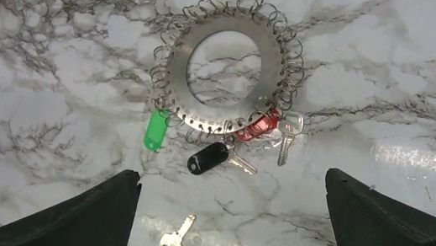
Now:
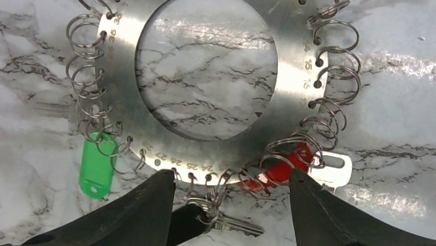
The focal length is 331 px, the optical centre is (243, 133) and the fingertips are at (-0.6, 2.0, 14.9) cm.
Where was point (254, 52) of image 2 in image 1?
[250, 62]
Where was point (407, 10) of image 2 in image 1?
[328, 37]
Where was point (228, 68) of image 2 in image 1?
[235, 70]
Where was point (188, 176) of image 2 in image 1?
[208, 129]
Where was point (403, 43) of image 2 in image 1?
[327, 53]
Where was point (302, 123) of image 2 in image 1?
[273, 94]
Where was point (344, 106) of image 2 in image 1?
[298, 87]
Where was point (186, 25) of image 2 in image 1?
[215, 49]
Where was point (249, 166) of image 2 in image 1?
[243, 121]
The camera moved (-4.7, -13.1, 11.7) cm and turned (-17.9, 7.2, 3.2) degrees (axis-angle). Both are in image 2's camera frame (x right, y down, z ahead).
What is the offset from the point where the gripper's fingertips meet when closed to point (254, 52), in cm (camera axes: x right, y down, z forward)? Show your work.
Same point in image 1: (250, 62)
Lens distortion: small
With the camera's turn undone = (250, 62) rotated by (17.9, -7.2, -3.2) degrees = (198, -58)
Parallax in y = -58 − 52 = -110 px
Pixels from centre = -58 − 133 = -191 px
Depth = (focal length × move down − pixels from centre × move ahead) ÷ parallax = (331 × (-13.1) − (-191) × 11.7) ÷ (-110) = (-4336.1 − (-2234.7)) ÷ (-110) = -2101.4 ÷ (-110) = 19.1 cm
Right of the camera = (x − centre x) × depth ÷ focal length = (254 − 243) × 19.1 ÷ 331 = 0.6 cm
Down from the camera = (y − centre y) × depth ÷ focal length = (52 − 133) × 19.1 ÷ 331 = -4.7 cm
Offset = (right, down, depth) − fingertips = (0.6, -4.7, 19.1) − (-0.6, 2.0, 14.9) = (1.2, -6.7, 4.2) cm
Between the fingers? no
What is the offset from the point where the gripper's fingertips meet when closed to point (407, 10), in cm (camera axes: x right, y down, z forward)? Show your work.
Same point in image 1: (328, 37)
Lens distortion: small
With the camera's turn undone = (328, 37) rotated by (17.9, -7.2, -3.2) degrees = (285, -91)
Parallax in x = 285 − 407 = -122 px
Pixels from centre = 285 − 243 = 42 px
Depth = (focal length × move right − pixels from centre × move ahead) ÷ parallax = (331 × (-4.7) − 42 × 11.7) ÷ (-122) = (-1555.7 − 491.4) ÷ (-122) = -2047.1 ÷ (-122) = 16.8 cm
Right of the camera ≈ 8.5 cm
Down from the camera ≈ -6.3 cm
Offset = (right, down, depth) − fingertips = (8.5, -6.3, 16.8) − (-0.6, 2.0, 14.9) = (9.1, -8.3, 1.9) cm
Between the fingers? no
